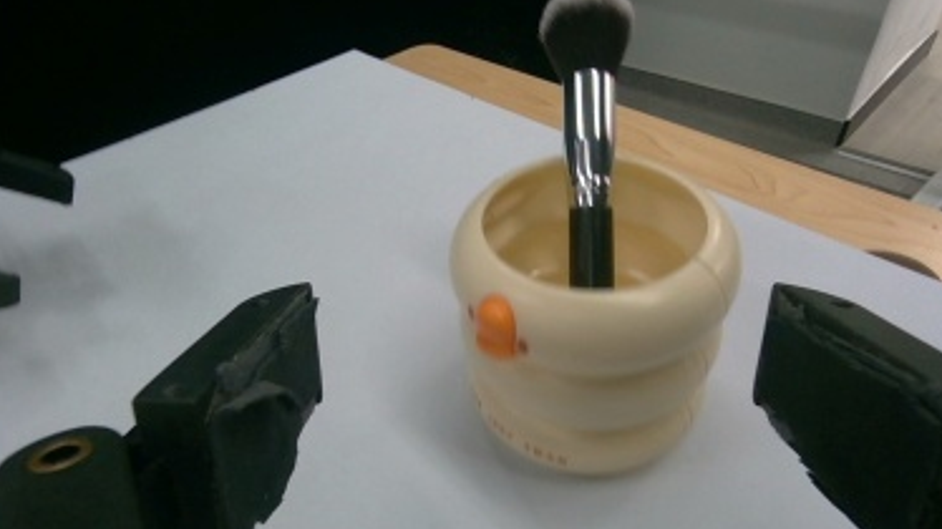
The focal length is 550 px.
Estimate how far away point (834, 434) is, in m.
0.08
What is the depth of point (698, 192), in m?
0.20
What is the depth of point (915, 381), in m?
0.07
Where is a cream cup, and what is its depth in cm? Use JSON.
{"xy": [595, 328], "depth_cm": 16.7}
